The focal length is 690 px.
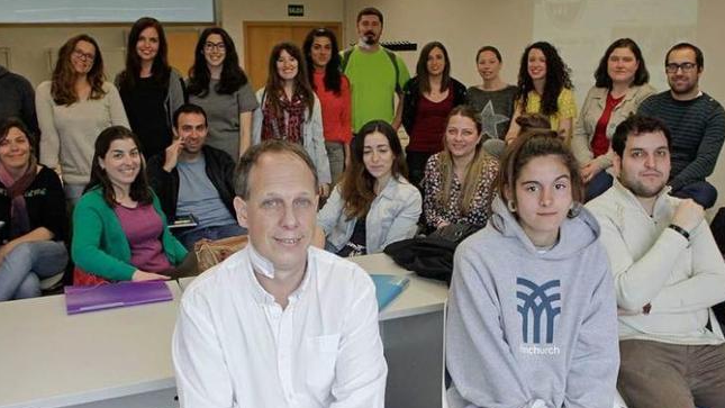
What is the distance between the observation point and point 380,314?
2.02 meters

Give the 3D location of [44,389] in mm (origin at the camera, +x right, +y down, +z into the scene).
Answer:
(-713, 416, 1569)

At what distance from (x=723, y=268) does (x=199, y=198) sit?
7.53 feet

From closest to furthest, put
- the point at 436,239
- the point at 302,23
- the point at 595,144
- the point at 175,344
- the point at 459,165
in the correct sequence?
the point at 175,344 < the point at 436,239 < the point at 459,165 < the point at 595,144 < the point at 302,23

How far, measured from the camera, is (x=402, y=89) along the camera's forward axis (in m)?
4.58

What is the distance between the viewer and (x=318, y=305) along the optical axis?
5.04ft

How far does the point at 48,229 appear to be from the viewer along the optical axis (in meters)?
3.10

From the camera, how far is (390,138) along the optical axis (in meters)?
2.98

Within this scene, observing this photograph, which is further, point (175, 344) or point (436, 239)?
point (436, 239)

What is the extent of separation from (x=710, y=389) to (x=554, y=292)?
60 centimetres

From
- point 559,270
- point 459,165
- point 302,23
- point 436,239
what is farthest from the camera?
point 302,23

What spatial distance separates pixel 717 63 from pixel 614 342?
12.3ft

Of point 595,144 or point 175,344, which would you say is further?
point 595,144

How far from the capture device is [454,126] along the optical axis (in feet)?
9.99

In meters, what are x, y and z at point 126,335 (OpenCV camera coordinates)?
(-0.63, 0.35, 1.87)

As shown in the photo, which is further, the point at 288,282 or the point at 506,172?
the point at 506,172

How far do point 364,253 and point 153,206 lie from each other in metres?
0.91

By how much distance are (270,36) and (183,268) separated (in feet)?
28.1

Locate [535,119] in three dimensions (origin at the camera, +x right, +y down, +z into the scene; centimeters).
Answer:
(96, -47, 384)

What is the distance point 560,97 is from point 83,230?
9.03ft

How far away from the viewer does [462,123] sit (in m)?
3.03

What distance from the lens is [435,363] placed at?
2204 mm

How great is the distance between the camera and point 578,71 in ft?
19.9
